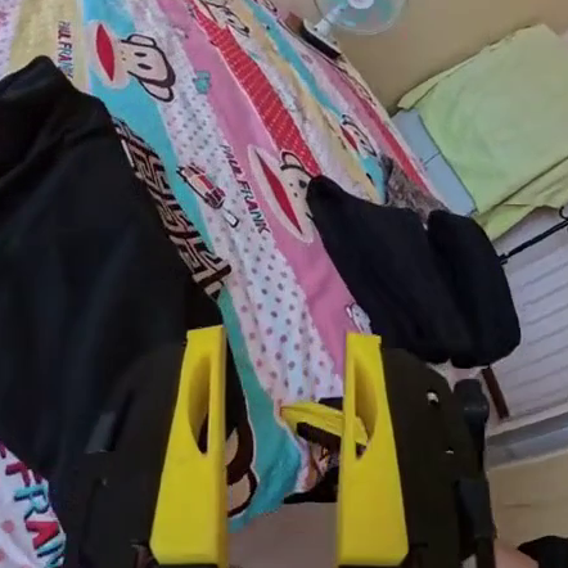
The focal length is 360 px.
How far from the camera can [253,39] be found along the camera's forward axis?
107.2cm

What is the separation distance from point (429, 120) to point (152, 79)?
7.729 ft

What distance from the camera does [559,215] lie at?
217.6cm

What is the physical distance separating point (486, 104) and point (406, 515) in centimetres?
285.7

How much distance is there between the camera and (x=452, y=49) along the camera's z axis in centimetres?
216.6

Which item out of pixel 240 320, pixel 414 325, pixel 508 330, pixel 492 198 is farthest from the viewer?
pixel 492 198

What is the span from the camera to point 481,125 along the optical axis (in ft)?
7.201

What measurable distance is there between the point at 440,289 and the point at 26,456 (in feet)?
2.404

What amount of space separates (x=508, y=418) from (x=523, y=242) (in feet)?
4.480

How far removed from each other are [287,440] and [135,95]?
57.6 cm

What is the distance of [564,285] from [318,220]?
8.657ft

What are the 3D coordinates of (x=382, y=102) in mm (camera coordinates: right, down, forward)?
(715, -1376, 2506)

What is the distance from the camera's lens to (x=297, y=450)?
37.0 cm

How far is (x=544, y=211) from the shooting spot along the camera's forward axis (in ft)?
7.323

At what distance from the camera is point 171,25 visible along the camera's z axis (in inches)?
30.70

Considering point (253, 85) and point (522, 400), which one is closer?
point (253, 85)

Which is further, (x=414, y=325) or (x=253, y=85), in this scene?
(x=253, y=85)

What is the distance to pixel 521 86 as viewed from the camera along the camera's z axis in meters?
2.046

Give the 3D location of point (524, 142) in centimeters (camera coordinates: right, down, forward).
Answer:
(158.7, -101.0, 204.2)

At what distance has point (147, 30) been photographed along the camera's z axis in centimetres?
68.5

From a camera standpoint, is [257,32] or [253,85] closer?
[253,85]

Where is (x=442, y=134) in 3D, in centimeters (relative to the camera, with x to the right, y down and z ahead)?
(110.5, -109.4, 234.7)

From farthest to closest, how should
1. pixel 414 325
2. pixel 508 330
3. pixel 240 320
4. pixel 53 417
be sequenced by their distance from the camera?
pixel 508 330 → pixel 414 325 → pixel 240 320 → pixel 53 417
